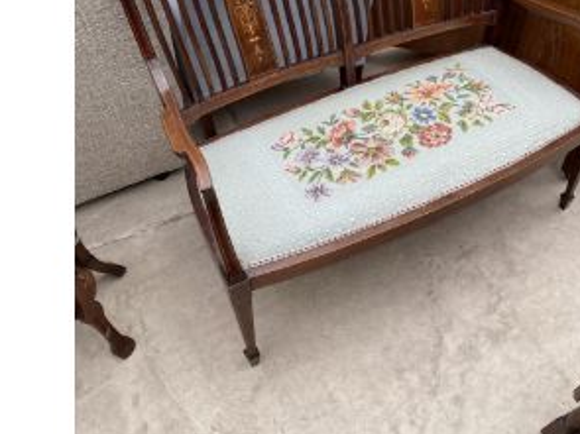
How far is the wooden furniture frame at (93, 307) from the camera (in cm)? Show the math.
Edges: (77, 233), (126, 358)
Real size: about 34.5 cm
Size in pixels = sqrt((126 - 77)^2 + (358 - 233)^2) = 134 px
Focal length: about 550 px
Distance from the camera = focal length * real size / size in pixels = 550 * 34.5 / 134 = 141.6 cm
